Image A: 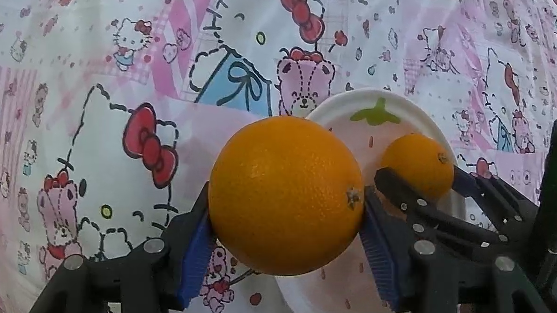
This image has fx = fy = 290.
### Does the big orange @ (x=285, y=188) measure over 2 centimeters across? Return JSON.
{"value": true}

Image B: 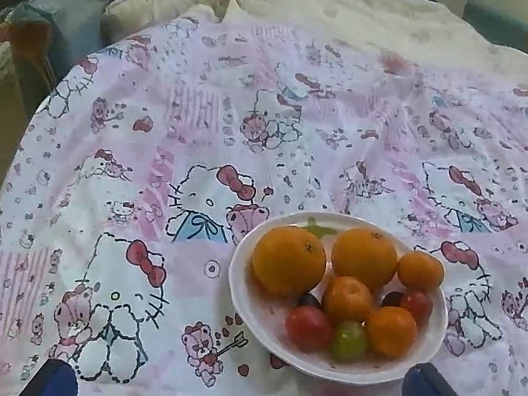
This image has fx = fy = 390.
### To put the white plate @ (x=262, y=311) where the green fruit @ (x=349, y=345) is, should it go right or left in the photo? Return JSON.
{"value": "right"}

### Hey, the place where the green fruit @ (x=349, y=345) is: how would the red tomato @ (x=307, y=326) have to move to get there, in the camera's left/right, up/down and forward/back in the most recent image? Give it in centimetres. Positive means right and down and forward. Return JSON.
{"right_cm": 3.4, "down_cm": 1.6, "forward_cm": -0.3}

